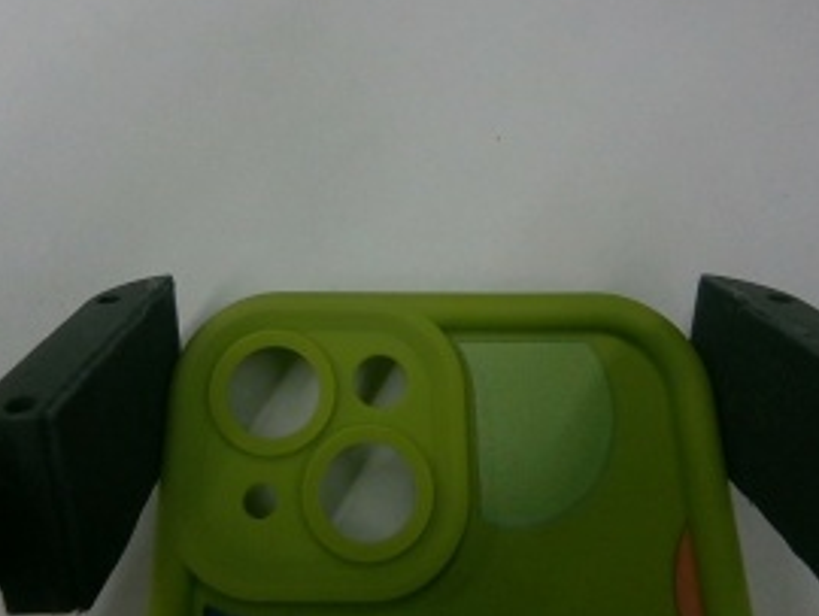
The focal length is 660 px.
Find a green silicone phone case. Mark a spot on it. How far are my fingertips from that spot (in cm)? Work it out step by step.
Where the fingertips would meet: pixel (435, 311), depth ≈ 11.4 cm
Green silicone phone case: pixel (444, 459), depth ≈ 7.9 cm
Ahead = object depth − fingertip depth = 7.9 − 11.4 = -3.5 cm
Right of the fingertips ≈ -0.2 cm
Down from the fingertips ≈ 1.6 cm
Distance = √(ahead² + right² + down²) = √((-3.5)² + (-0.2)² + 1.6²) = 3.9 cm
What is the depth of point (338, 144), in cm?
11.9
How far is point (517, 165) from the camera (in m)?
0.12
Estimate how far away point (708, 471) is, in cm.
7.8
